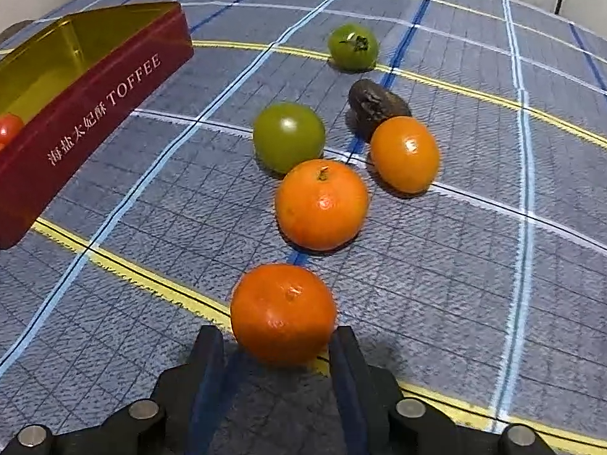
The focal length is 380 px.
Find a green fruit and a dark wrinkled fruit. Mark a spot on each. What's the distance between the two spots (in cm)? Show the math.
Green fruit: pixel (288, 136), depth: about 17.9 cm
Dark wrinkled fruit: pixel (375, 102), depth: about 18.9 cm
Gap in the image plane: about 5.3 cm
Depth gap = 18.9 - 17.9 = 1.0 cm
Straight-line distance = sqrt(gap in the image plane^2 + depth gap^2) = sqrt(5.3^2 + 1.0^2) = 5.4 cm
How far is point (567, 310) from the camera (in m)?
0.137
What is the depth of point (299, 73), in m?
0.266
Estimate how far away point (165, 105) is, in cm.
25.7
